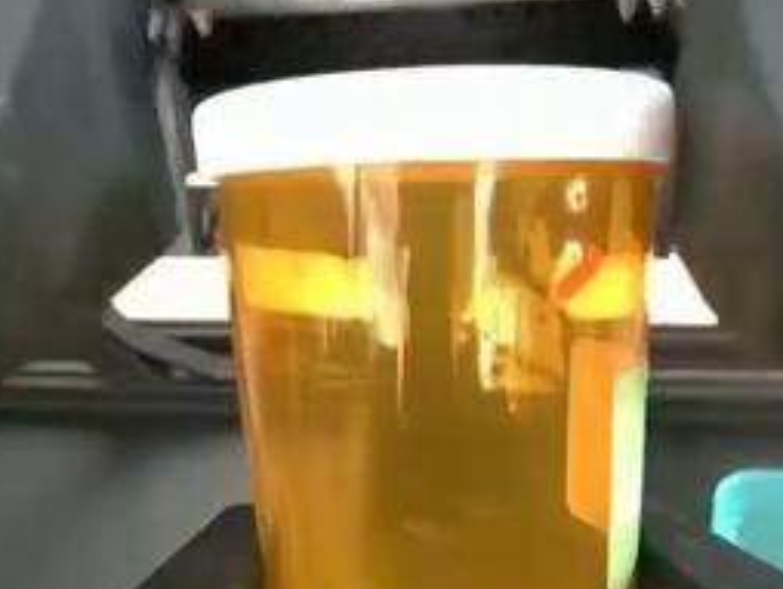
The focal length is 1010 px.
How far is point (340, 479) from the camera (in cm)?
8.4
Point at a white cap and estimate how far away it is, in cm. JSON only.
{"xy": [485, 112], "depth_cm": 7.5}
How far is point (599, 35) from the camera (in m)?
0.129
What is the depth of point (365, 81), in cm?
7.6
